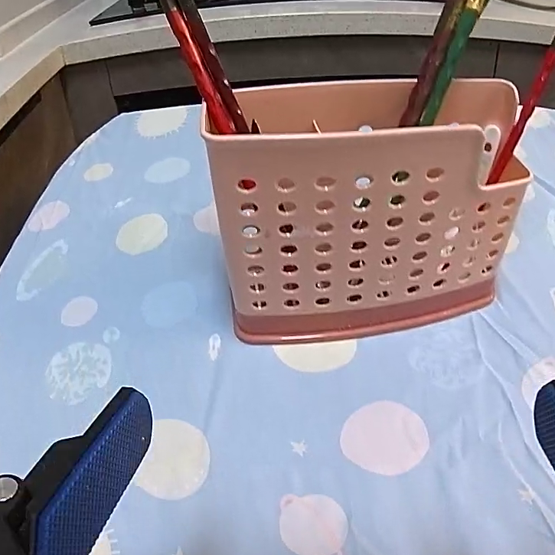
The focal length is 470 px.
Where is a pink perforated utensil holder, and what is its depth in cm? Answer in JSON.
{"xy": [357, 223], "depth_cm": 24.9}
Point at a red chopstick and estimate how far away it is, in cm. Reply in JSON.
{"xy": [552, 57], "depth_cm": 26.1}
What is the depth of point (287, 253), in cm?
25.3
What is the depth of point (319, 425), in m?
0.25
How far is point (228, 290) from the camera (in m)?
0.33
